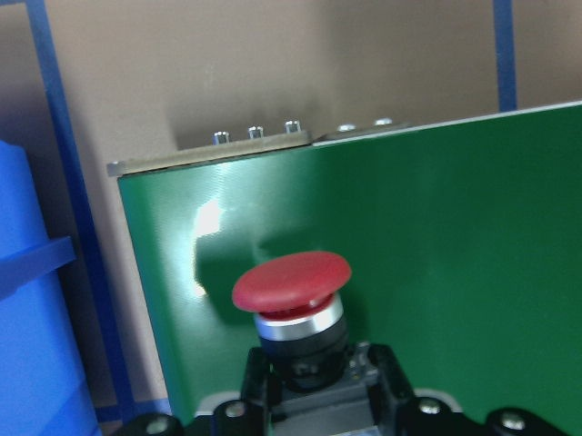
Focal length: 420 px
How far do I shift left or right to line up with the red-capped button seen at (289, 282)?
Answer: 14 millimetres to the left
